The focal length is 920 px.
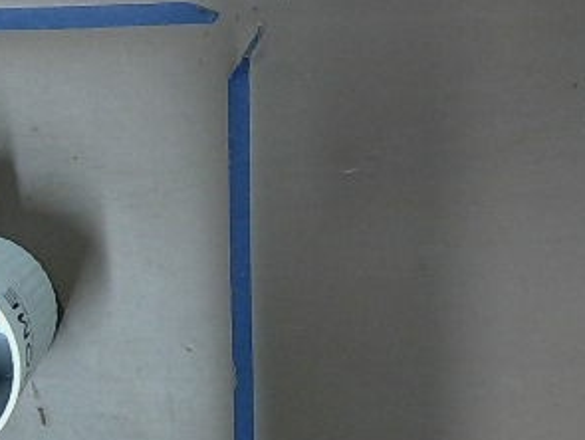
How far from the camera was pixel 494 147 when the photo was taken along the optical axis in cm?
44.6

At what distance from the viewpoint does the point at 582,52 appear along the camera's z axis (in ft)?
1.45

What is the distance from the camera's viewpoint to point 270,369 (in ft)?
1.50

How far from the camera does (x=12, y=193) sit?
1.430 ft

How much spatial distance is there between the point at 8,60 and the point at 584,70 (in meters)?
0.27

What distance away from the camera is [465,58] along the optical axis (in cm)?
43.8

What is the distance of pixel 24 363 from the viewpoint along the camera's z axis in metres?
0.36

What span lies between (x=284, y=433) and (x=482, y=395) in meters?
0.10

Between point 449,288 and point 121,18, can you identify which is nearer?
point 121,18

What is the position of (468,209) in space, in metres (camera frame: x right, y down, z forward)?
(0.083, -0.005, 0.450)

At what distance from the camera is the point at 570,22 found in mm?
439

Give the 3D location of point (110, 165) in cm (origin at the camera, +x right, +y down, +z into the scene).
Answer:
(-8.7, -2.6, 43.6)

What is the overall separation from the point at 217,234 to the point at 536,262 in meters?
0.15

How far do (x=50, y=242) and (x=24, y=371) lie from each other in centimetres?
9.3

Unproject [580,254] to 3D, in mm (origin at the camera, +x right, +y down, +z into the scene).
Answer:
(137, 17, 456)

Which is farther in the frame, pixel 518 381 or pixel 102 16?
pixel 518 381

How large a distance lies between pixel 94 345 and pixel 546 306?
0.22m

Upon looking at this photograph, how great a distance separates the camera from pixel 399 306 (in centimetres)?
45.5

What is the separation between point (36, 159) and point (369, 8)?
17.1 cm

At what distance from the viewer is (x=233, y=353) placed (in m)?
0.45
